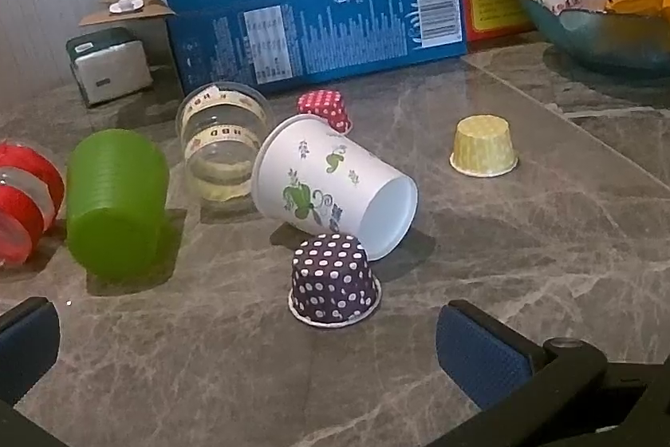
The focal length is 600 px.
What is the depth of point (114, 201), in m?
0.346
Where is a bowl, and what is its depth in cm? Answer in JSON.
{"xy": [625, 46], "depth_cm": 43.2}
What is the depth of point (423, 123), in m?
0.484
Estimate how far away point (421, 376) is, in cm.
25.0
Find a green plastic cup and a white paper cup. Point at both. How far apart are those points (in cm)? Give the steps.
Green plastic cup: at (116, 172), depth ≈ 36.6 cm
White paper cup: at (316, 179), depth ≈ 32.8 cm
Gap in the image plane ≈ 12.0 cm
Depth gap = 36.6 - 32.8 = 3.8 cm
Distance = sqrt(gap in the image plane^2 + depth gap^2) = sqrt(12.0^2 + 3.8^2) = 12.6 cm
